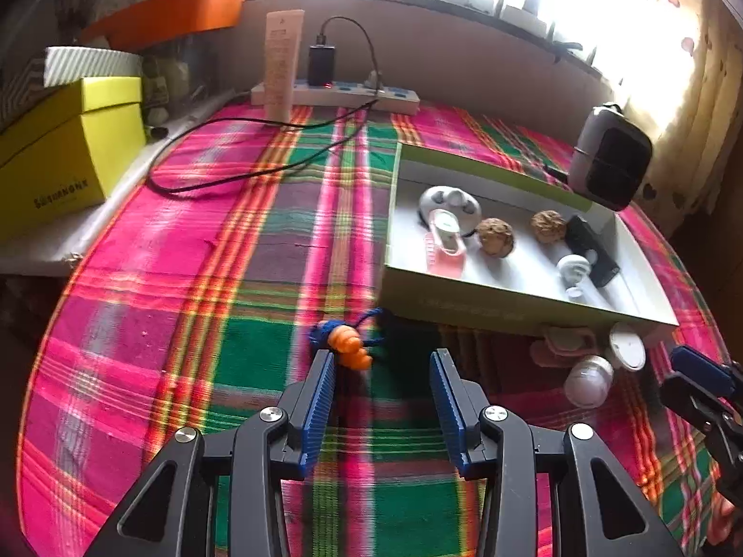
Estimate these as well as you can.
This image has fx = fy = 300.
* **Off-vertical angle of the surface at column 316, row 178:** 90 deg
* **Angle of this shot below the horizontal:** 49 deg
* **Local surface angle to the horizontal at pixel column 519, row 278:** 1 deg
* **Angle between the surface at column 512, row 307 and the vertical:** 0 deg
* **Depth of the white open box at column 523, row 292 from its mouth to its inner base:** 3.5 cm
